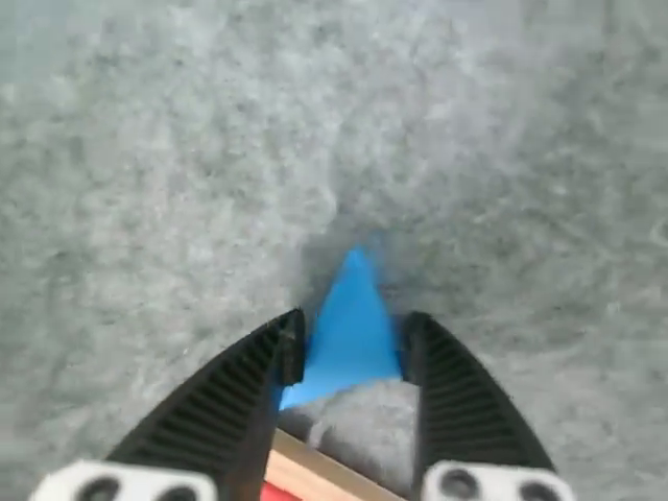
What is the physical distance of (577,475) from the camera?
0.442 feet

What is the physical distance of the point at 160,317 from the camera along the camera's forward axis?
5.21 inches

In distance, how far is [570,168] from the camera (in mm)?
113

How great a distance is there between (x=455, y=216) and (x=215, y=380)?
2.69 inches

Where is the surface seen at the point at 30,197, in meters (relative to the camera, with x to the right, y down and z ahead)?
(-0.079, -0.013, 0.127)

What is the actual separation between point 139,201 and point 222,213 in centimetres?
2.2

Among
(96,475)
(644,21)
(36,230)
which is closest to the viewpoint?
(96,475)

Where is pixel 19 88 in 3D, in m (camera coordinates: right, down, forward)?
(-0.078, -0.040, 0.120)

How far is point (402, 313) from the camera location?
4.96 inches

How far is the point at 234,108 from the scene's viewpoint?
0.116 meters

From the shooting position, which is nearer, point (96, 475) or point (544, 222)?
point (96, 475)

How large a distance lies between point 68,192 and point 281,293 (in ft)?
0.203

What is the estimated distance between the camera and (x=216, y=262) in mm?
127

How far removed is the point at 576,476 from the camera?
13.5 cm

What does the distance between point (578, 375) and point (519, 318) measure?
0.077ft

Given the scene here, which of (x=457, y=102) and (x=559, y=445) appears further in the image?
(x=559, y=445)

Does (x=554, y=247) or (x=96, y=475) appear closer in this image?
(x=96, y=475)

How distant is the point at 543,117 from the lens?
111 millimetres

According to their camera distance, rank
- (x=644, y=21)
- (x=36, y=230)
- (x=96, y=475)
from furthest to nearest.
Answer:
(x=36, y=230), (x=644, y=21), (x=96, y=475)

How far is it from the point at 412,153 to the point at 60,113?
0.089 m

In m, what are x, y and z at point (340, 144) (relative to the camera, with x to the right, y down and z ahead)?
(0.003, -0.025, 0.117)

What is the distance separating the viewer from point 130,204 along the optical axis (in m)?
0.125
